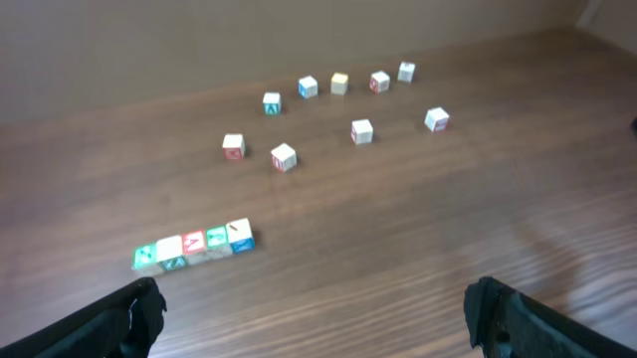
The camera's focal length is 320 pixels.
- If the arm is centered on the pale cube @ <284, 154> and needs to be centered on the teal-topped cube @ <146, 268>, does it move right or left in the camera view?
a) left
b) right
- a
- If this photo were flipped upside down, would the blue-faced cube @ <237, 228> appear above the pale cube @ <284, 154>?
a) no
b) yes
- b
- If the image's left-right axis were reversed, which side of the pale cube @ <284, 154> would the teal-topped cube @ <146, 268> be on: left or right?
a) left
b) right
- b
